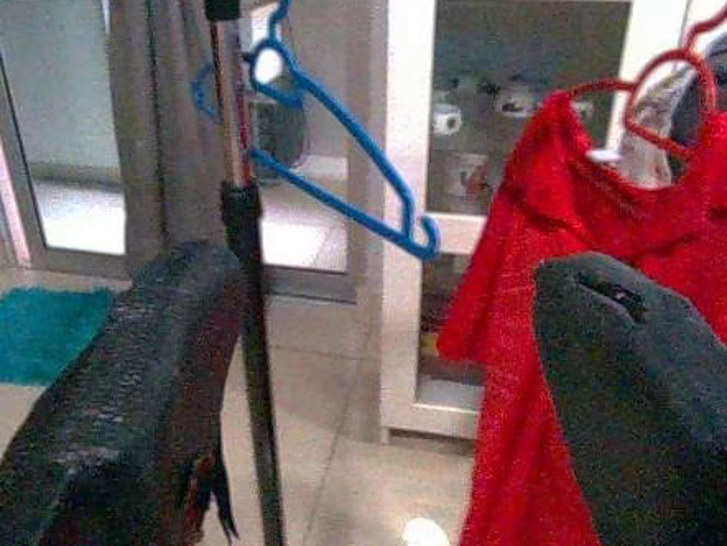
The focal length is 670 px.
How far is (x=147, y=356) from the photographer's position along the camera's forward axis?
70 millimetres

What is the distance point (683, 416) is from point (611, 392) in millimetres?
12

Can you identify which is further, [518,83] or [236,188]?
[518,83]

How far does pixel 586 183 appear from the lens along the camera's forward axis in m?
0.533

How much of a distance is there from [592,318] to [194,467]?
0.162 ft

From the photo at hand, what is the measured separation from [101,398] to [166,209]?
1252mm

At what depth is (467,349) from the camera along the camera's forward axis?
0.705 meters

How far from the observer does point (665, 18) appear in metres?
0.811

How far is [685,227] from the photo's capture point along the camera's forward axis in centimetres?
44.6

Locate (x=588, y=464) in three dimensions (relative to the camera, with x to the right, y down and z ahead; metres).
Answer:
(0.028, 0.024, 0.088)

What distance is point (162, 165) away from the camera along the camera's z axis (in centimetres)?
121.6

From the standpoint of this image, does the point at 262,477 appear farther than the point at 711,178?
Yes

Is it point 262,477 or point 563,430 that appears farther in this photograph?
point 262,477

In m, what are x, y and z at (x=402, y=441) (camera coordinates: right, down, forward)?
(0.070, 0.310, 1.263)

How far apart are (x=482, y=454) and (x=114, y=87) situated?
90.6 centimetres

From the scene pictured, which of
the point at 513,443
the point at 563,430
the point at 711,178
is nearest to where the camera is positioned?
the point at 563,430

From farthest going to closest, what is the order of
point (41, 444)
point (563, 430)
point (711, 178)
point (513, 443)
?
point (513, 443) → point (711, 178) → point (563, 430) → point (41, 444)

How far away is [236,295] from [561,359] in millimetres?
45

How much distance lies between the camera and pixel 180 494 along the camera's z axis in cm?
6.6

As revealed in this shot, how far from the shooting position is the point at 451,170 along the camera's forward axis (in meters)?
0.973

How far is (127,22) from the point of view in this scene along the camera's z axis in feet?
3.647

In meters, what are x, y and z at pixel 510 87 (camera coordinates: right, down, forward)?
(0.197, -0.249, 0.892)
